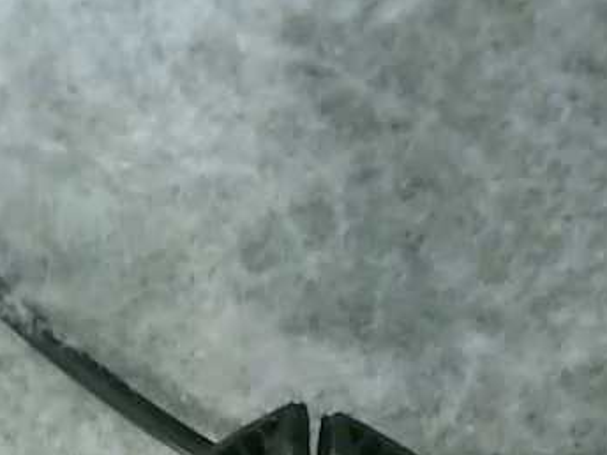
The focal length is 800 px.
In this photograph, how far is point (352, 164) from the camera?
0.133m

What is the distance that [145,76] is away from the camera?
13.2cm

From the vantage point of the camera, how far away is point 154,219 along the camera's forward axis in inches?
5.44

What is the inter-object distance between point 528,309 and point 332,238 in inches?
1.42

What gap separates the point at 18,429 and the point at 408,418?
0.072 metres

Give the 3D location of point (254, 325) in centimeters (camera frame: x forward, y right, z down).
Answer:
(14.1, -0.9, 1.7)

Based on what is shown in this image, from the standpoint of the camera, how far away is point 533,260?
0.439 ft

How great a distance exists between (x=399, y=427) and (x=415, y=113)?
0.057 m

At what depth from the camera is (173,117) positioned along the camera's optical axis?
134 mm

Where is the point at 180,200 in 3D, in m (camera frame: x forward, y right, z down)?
(0.137, -0.021, -0.004)

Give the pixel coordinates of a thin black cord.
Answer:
[13,314]

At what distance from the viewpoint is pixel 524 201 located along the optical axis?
13.2cm

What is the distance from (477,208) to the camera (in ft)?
0.435

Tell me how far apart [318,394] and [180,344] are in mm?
26

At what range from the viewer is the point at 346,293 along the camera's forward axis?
138mm
